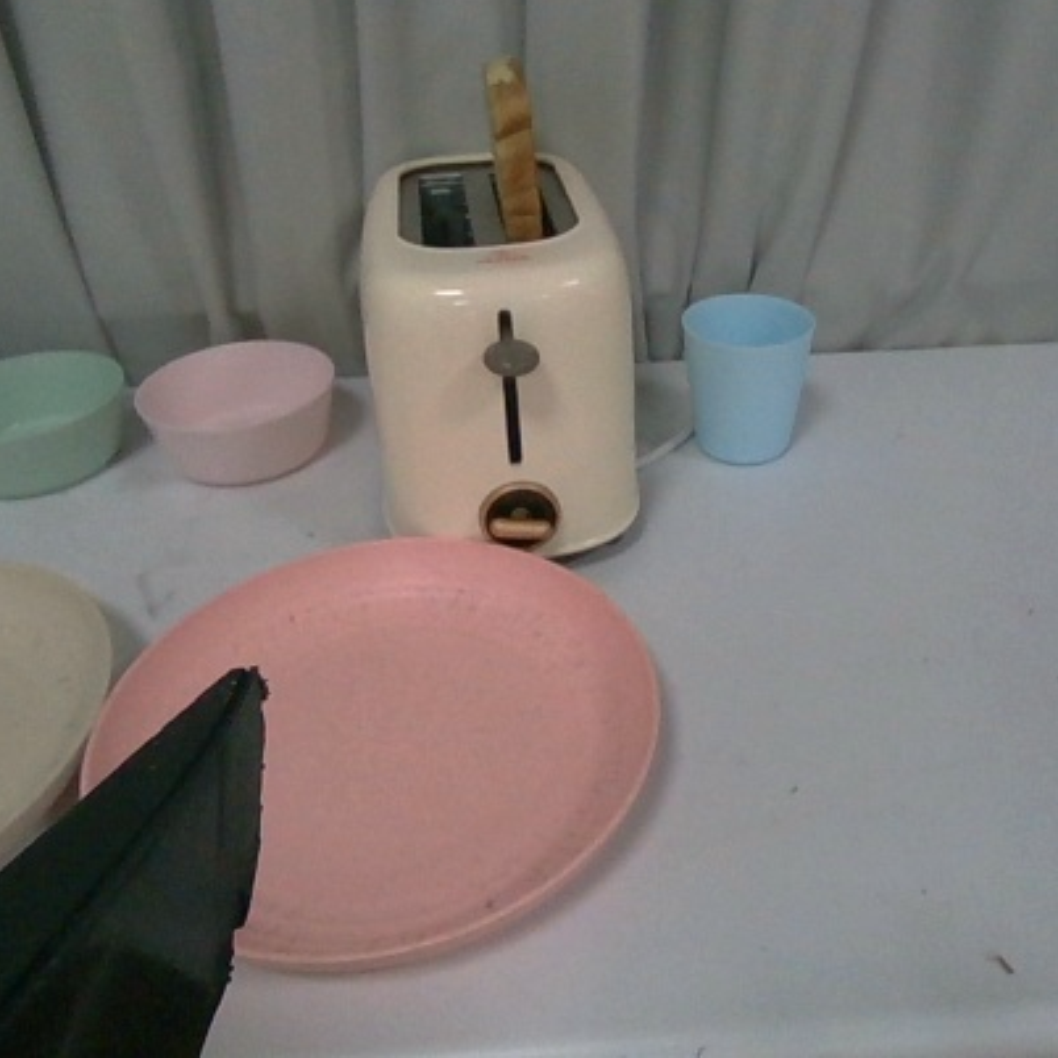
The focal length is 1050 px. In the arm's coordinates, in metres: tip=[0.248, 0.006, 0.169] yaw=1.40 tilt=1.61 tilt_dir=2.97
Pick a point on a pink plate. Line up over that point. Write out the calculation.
Pink plate: pixel (390, 732)
Spot straight below the gripper: below the image
Gap right in the image ≈ -0.092 m
Gap up in the image ≈ 0.262 m
Image right, in the arm's axes = (cos(yaw), sin(yaw)) = (cos(1.40), sin(1.40)) = (0.170, 0.985)
Image up, in the arm's axes = (-sin(yaw), cos(yaw)) = (-0.985, 0.170)
Move = gap right · image right + gap up · image up = -0.092 · (0.170, 0.985) + 0.262 · (-0.985, 0.170) = (-0.274, -0.046) m
New position = tip + move = (0.248, 0.006) + (-0.274, -0.046) = (-0.026, -0.040) m
Length of the move = √((-0.274)² + (-0.046)²) = 0.278 m
Already lined up (within 0.02 m)? 0.278 ≥ 0.02, so no
